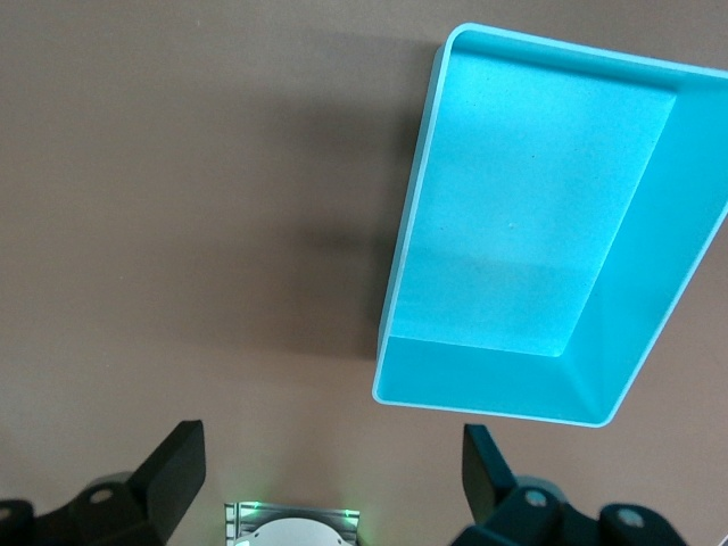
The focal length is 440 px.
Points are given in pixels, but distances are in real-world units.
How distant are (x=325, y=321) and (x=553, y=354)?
269mm

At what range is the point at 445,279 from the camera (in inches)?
18.44

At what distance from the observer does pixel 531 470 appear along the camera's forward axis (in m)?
0.607

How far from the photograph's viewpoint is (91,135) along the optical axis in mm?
396

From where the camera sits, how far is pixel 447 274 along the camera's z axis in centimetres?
46.6

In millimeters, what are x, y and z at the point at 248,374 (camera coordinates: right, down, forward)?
(-141, 119, 524)

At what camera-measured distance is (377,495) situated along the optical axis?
0.628 metres

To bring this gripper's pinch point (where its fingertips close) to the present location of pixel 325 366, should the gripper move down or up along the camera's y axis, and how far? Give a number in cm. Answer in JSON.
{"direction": "down", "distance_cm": 4.9}

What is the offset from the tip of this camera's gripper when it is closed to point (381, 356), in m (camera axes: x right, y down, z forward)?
(0.024, 0.014, 0.236)

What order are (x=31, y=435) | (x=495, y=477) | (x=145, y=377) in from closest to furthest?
(x=495, y=477)
(x=145, y=377)
(x=31, y=435)

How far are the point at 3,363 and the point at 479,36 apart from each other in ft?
1.995

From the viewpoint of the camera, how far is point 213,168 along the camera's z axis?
0.412 metres

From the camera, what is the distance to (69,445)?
57.6cm

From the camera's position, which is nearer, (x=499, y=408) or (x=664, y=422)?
(x=499, y=408)

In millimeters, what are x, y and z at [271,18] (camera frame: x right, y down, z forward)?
(-78, -209, 356)

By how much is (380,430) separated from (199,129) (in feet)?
1.352

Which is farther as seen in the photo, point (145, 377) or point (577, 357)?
point (145, 377)

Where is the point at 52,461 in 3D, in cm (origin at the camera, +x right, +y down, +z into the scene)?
(-42.5, 25.2, 58.9)

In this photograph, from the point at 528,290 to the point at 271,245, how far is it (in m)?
0.277

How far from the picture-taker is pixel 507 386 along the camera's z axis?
0.462m

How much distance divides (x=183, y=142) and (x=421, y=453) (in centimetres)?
47.3

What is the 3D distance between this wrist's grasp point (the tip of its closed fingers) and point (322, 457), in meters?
0.470

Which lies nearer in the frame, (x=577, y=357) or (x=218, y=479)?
(x=577, y=357)

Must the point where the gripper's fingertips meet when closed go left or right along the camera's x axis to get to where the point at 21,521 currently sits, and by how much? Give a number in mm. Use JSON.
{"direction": "left", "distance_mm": 66}

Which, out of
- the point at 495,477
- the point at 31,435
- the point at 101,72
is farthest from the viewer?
the point at 31,435

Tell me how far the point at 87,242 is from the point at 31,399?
247 mm

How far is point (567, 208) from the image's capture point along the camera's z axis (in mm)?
433
